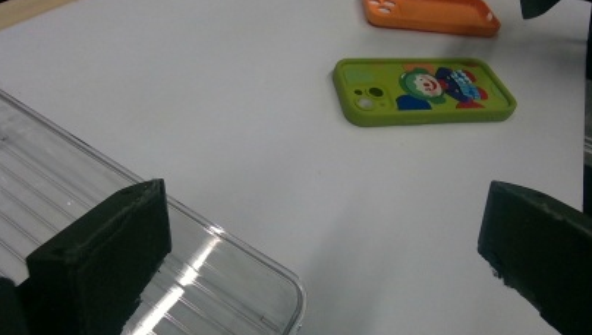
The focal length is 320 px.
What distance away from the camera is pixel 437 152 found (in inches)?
9.58

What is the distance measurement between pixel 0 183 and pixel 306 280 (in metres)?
0.198

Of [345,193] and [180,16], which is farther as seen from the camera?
[180,16]

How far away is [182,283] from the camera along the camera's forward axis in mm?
168

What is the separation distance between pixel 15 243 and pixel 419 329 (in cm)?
22.4

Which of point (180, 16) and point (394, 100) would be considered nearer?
point (394, 100)

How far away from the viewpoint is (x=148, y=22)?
320 mm

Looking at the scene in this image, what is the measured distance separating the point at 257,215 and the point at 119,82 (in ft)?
0.561

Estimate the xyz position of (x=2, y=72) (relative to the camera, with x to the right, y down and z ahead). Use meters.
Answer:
(-0.239, -0.078, 0.256)

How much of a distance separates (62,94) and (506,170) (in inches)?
13.71

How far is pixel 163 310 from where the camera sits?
0.522 ft

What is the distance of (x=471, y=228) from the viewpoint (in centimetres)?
20.4

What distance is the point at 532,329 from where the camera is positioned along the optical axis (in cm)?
17.0

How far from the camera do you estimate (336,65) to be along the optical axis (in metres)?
0.281

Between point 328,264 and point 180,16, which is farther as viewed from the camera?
point 180,16

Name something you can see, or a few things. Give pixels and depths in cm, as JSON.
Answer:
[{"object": "orange case", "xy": [430, 12], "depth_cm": 38.1}, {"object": "green case", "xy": [424, 88], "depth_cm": 27.3}]

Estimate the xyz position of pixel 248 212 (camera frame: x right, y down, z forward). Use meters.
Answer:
(-0.030, 0.028, 0.198)

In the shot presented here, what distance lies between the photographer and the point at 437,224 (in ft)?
0.670
